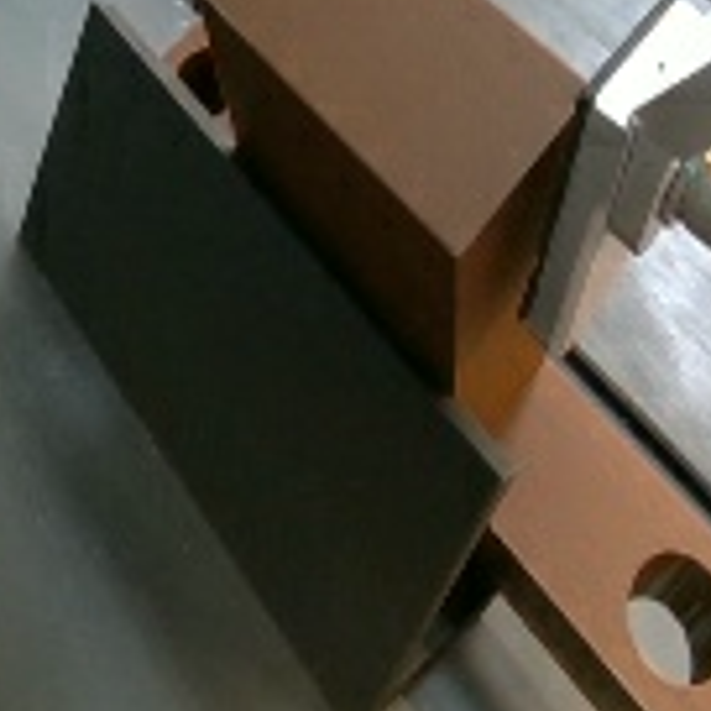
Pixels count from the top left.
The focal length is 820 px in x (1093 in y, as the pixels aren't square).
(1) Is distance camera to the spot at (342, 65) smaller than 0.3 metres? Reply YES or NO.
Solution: YES
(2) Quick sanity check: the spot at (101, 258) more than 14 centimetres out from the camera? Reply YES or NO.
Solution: YES
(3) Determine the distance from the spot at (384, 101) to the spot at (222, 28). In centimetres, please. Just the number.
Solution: 3.2
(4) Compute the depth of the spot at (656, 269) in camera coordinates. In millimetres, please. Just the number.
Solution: 374
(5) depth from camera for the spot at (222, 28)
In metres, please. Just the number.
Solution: 0.134
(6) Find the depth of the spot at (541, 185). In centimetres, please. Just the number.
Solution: 12.3
